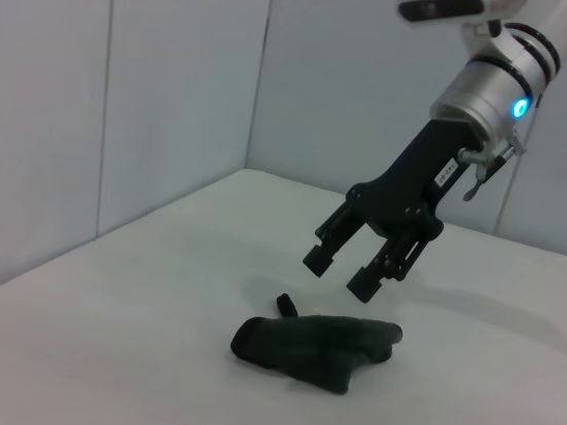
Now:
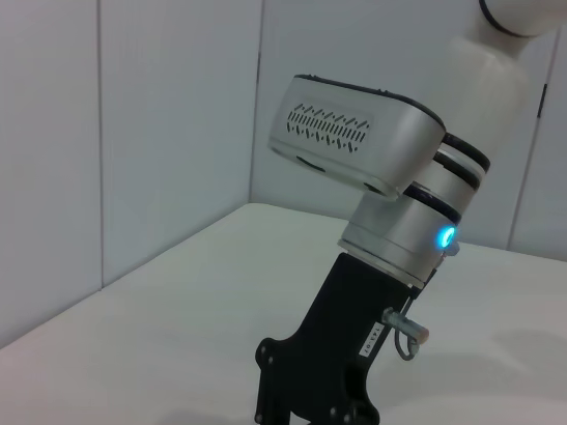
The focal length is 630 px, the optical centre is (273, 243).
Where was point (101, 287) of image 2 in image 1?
[95, 236]
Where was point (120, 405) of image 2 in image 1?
[111, 349]
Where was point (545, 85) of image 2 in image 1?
hidden
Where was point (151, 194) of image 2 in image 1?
[151, 149]
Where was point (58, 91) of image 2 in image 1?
[69, 37]
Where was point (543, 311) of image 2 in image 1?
[521, 295]
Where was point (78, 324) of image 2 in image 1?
[72, 270]
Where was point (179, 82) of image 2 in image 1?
[187, 40]
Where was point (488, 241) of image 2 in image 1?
[475, 224]
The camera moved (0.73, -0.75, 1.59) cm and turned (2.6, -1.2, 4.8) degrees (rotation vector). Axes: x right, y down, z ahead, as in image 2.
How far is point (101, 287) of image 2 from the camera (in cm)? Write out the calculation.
Match in image 1: (95, 236)
Lens distortion: small
With the camera's turn undone = (95, 236) rotated by (-2.6, 1.2, -4.8) degrees = (110, 279)
Shift in x = 110 - 101 = 9 px, too small to triangulate
Depth by eye ≈ 66.9 cm
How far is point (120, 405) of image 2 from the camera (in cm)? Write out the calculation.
Match in image 1: (111, 349)
Lens distortion: small
With the camera's turn undone = (111, 349) rotated by (-2.6, 1.2, -4.8) degrees = (134, 391)
Shift in x = 134 - 120 = 14 px
Pixels from centre = 134 - 273 = -139 px
Depth = (focal length * move right - pixels from centre * move ahead) / shift = (630 * 0.73 - (-139) * 1.59) / 14 = (459.9 - (-221.01)) / 14 = 680.91 / 14 = 48.6 cm
